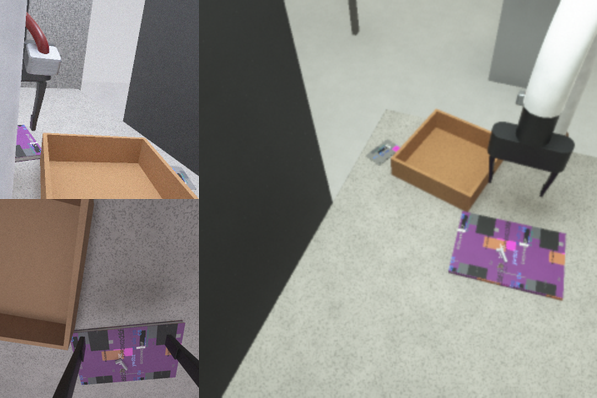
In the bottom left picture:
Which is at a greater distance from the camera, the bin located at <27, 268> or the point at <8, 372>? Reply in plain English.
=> That's the point at <8, 372>.
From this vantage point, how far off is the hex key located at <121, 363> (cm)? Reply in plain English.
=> It's 27.5 centimetres away.
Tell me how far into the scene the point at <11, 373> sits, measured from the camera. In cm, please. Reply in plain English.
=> It's about 31.3 centimetres away.
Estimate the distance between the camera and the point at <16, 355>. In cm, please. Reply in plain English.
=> Somewhere near 29.1 centimetres.
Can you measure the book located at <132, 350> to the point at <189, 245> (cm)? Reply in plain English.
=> Estimated: 22.6 centimetres.
